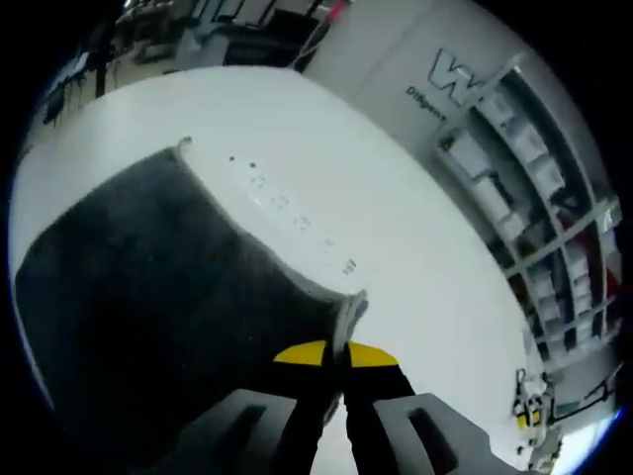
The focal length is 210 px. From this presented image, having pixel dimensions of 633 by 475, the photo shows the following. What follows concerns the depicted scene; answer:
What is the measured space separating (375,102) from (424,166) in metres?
0.915

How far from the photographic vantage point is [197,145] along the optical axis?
0.233m

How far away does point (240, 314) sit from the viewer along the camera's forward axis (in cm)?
15.9

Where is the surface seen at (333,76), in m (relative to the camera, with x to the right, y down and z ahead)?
(0.043, -1.899, 1.762)

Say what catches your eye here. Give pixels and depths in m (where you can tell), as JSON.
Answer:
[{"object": "table", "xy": [396, 228], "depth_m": 0.360}, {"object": "towel", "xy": [148, 267]}]

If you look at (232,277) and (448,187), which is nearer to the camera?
(232,277)

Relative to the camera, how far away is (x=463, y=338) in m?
0.315

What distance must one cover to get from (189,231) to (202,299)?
7.0cm

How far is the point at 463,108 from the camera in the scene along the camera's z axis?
1084 millimetres

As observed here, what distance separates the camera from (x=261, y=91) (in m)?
0.403

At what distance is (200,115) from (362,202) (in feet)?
1.108

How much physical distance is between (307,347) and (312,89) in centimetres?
75.7

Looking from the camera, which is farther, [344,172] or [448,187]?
[448,187]

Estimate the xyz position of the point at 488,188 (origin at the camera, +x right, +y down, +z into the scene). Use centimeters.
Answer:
(152.2, -56.6, 153.8)

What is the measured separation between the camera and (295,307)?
0.184 metres

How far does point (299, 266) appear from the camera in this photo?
227 mm

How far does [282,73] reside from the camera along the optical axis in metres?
0.558

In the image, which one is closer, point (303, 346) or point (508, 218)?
point (303, 346)
